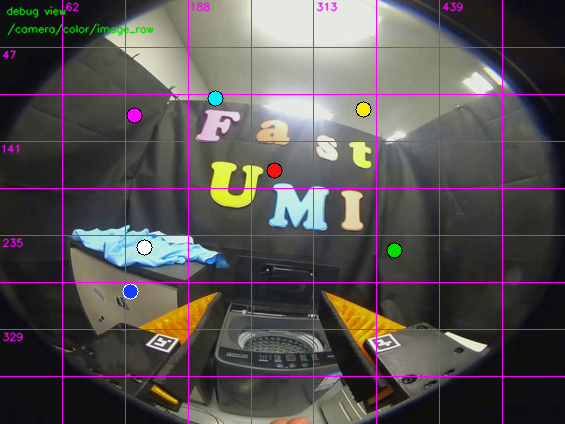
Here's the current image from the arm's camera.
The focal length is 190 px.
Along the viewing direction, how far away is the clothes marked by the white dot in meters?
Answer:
0.371 m
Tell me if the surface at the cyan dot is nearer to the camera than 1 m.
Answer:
no
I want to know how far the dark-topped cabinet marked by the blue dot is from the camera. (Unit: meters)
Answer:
0.260 m
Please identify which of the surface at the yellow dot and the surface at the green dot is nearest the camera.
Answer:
the surface at the green dot
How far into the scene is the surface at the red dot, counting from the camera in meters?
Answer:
1.236 m
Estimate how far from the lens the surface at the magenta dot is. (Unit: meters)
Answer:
0.770 m
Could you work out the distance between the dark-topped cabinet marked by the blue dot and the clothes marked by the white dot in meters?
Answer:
0.142 m
